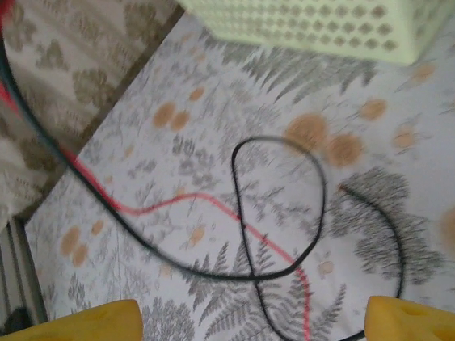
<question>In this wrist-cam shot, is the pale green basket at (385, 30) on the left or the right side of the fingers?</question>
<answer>Right.</answer>
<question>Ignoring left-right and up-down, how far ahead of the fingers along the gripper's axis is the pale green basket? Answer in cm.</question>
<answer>Roughly 17.4 centimeters.</answer>
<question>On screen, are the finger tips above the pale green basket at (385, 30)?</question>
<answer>No.</answer>
